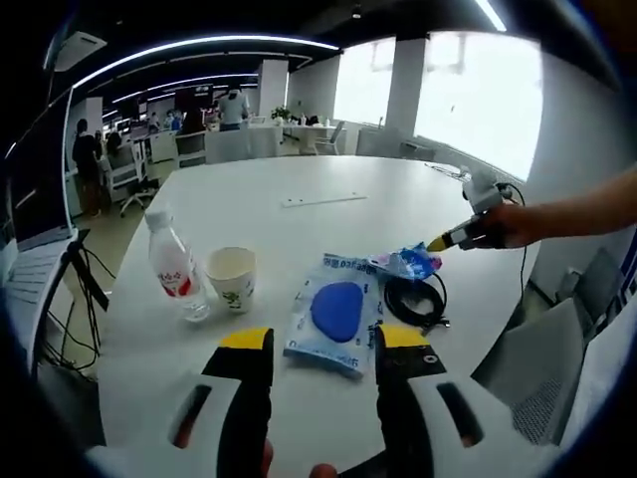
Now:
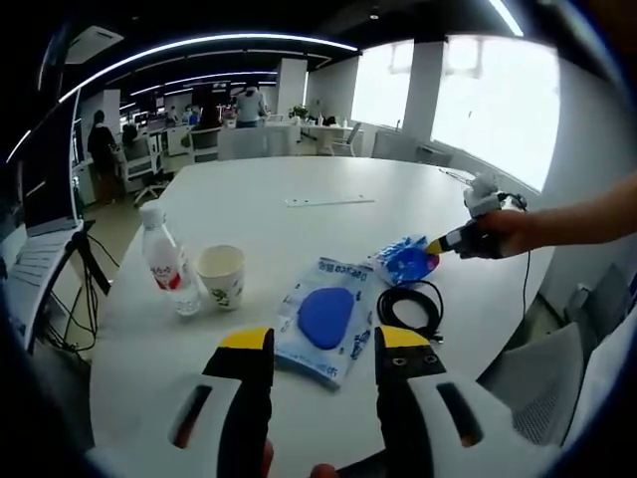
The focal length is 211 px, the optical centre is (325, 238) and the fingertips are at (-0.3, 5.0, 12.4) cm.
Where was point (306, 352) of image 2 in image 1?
[323, 346]
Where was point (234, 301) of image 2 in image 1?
[246, 302]
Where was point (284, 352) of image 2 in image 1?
[301, 347]
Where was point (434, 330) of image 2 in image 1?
[440, 315]
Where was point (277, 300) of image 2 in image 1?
[289, 298]
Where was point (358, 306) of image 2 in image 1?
[367, 298]
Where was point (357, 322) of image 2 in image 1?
[368, 313]
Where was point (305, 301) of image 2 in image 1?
[316, 297]
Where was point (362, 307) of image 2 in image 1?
[371, 298]
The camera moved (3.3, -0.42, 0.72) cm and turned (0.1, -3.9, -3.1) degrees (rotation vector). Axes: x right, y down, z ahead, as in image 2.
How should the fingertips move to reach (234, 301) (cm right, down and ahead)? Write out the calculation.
In image 1: (246, 302)
Lens distortion: too large to triangulate
Estimated depth ≈ 27.5 cm
Right of the camera ≈ -13.2 cm
Down from the camera ≈ 9.1 cm
From the fingertips = (right, down, depth) - fingertips = (-13.2, 9.1, 27.5) - (-0.3, 5.0, 12.4) = (-12.9, 4.1, 15.1) cm
If I closed now, would that point be between the fingertips? no
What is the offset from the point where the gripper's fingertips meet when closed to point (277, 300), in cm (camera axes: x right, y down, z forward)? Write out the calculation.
In image 1: (289, 298)
Lens distortion: small
With the camera's turn undone = (289, 298) rotated by (-0.1, 3.9, 3.1) degrees = (300, 296)
Disparity in x = 300 - 277 = 23 px
Pixels from centre = 300 - 325 = -25 px
Depth = (focal length × move right - pixels from centre × move ahead) / disparity = (211 × 3.3 - (-25) × 0.72) / 23 = (696.3 - (-18)) / 23 = 714.3 / 23 = 31.1 cm
Right of the camera ≈ -7.4 cm
Down from the camera ≈ 9.6 cm
From the fingertips = (right, down, depth) - fingertips = (-7.4, 9.6, 31.1) - (-0.3, 5.0, 12.4) = (-7.1, 4.6, 18.7) cm
If I closed now, would that point be between the fingertips? no
